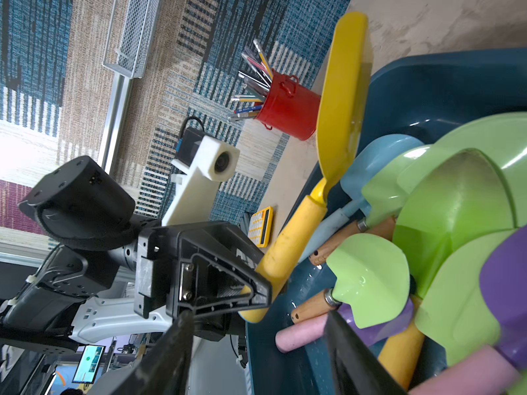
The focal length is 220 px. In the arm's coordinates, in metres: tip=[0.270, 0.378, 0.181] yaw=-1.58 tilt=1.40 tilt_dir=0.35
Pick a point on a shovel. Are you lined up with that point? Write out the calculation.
Shovel: at (341, 102)
Where the gripper would land if lowered straight down: (469, 353)
Offset right in the image ≈ 0.057 m (as if seen from straight overhead; perspective puts the point's pixel left of the landing spot)
Offset up in the image ≈ 0.100 m
Image right, in the arm's axes = (cos(yaw), sin(yaw)) = (cos(-1.58), sin(-1.58)) = (-0.009, -1.000)
Image up, in the arm's axes = (-sin(yaw), cos(yaw)) = (1.000, -0.009)
Move = offset right × image right + offset up × image up = 0.057 × (-0.009, -1.000) + 0.100 × (1.000, -0.009) = (0.099, -0.058) m
New position = tip + move = (0.270, 0.378) + (0.099, -0.058) = (0.369, 0.320) m
Distance to move = √(0.099² + (-0.058)²) = 0.115 m
Lined up (within 0.02 m)? 0.115 ≥ 0.02, so no
